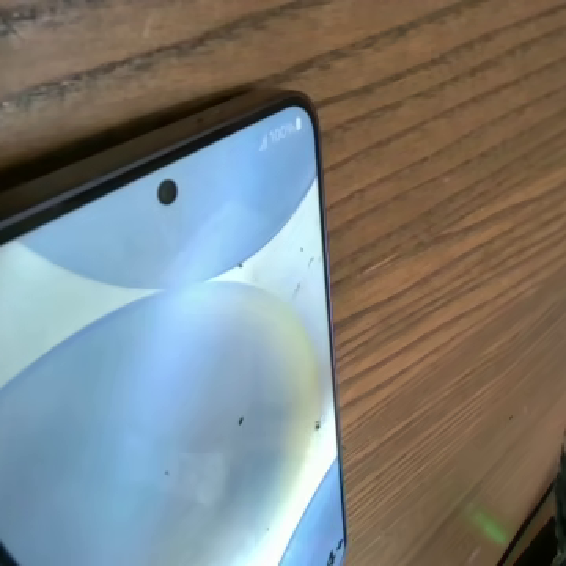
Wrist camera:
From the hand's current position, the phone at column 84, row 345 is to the left.
